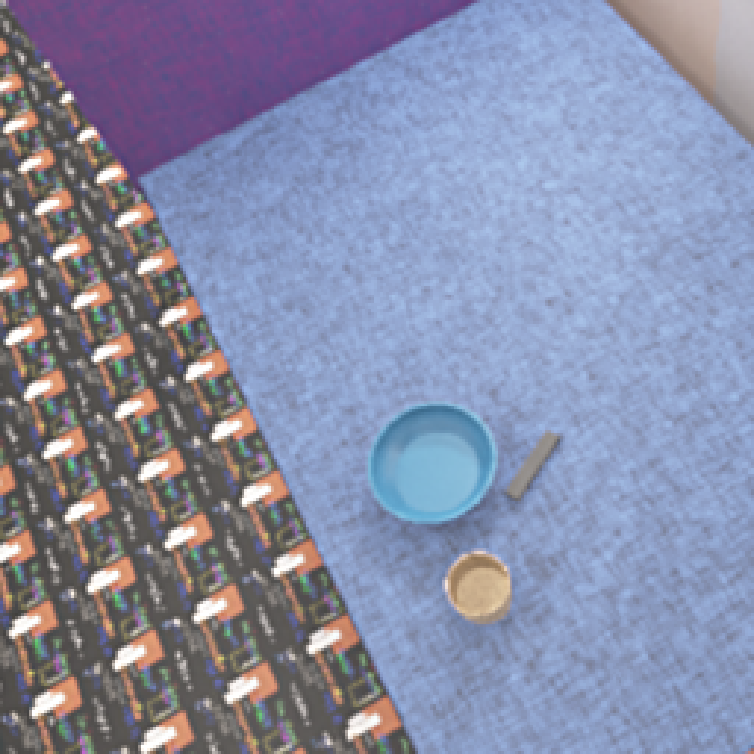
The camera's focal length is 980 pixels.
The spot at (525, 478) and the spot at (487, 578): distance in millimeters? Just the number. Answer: 117
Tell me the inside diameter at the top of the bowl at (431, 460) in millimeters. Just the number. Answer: 137
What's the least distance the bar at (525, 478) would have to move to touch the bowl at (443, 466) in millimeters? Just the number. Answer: 20
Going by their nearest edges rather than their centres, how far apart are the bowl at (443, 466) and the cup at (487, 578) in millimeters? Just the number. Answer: 46
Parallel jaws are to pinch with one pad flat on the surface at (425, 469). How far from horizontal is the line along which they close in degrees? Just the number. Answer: 90
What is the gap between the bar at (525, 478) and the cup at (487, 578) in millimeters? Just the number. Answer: 77
